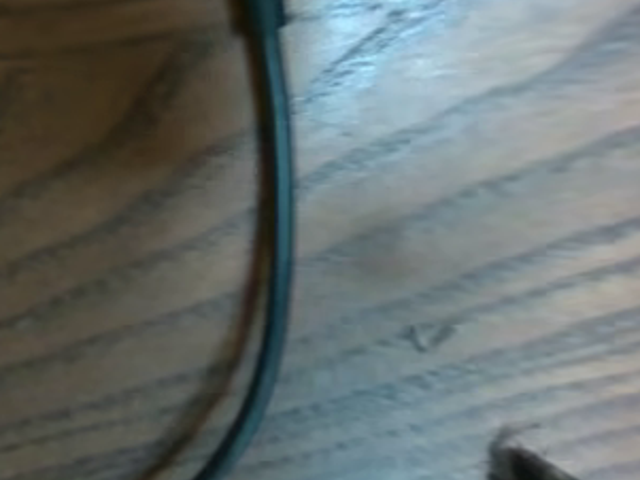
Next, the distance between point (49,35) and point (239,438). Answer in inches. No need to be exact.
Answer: 3 in.
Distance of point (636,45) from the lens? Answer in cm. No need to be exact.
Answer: 12 cm.
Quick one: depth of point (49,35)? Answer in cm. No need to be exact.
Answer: 11 cm.
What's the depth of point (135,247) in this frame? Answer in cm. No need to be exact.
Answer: 12 cm.
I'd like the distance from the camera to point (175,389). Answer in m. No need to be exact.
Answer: 0.13 m.
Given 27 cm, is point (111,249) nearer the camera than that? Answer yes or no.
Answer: Yes.
